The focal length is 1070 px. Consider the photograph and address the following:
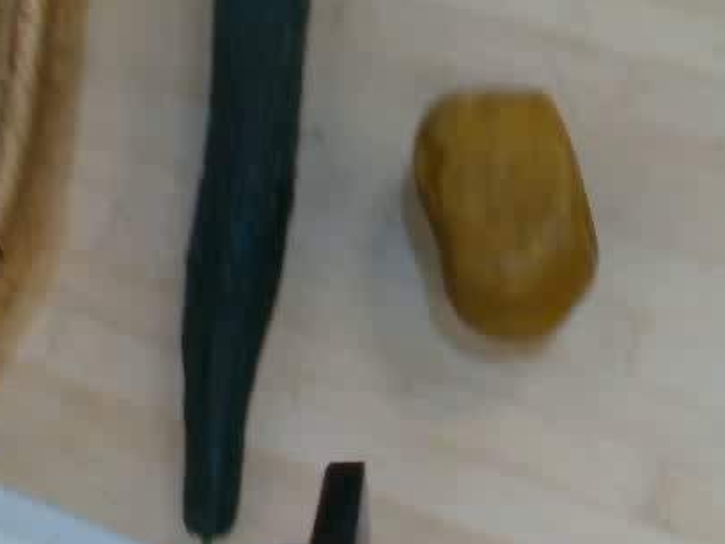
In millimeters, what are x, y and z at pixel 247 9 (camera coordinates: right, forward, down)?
(-42, 398, -96)

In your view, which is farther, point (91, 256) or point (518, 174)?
point (91, 256)

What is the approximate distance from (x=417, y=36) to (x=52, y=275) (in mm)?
175

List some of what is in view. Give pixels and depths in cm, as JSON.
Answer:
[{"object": "cucumber", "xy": [245, 183], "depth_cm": 38.5}, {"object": "potato", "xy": [506, 209], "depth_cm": 35.4}]

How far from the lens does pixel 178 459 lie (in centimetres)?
40.4

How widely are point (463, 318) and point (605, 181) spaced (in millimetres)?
84

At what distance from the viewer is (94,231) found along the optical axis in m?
0.435

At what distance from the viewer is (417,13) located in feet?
1.449

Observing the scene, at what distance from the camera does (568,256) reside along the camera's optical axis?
13.98 inches

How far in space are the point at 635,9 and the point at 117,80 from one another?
0.696 feet

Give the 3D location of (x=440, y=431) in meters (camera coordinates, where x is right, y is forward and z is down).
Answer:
(0.029, 0.393, 0.059)

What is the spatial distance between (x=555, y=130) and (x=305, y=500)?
0.528 ft

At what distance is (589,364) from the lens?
0.392 meters

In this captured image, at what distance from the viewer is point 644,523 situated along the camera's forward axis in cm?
37.3

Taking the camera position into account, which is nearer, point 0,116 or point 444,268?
point 444,268

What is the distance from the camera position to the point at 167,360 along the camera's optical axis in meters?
0.415

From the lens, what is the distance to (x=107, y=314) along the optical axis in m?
0.424
